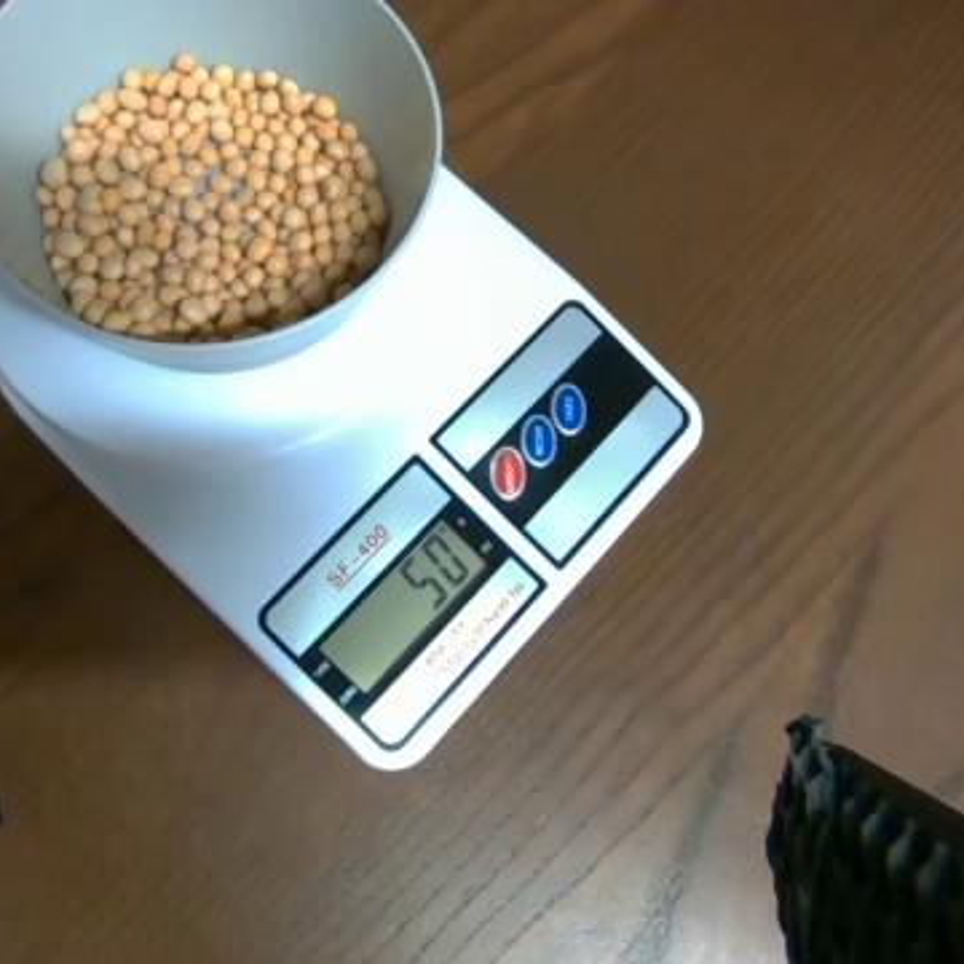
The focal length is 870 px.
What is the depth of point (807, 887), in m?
0.095
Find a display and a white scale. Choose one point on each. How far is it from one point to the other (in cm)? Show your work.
Display: pixel (440, 566), depth ~ 25.6 cm
White scale: pixel (386, 486), depth ~ 25.7 cm
Offset across the image ~ 2.8 cm
Depth offset = 25.7 - 25.6 = 0.1 cm
Total distance = sqrt(offset across the image**2 + depth offset**2) = sqrt(2.8**2 + 0.1**2) = 2.8 cm
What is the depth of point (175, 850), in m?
0.246
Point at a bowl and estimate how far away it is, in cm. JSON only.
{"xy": [52, 52], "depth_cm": 22.8}
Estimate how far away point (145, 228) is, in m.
0.242
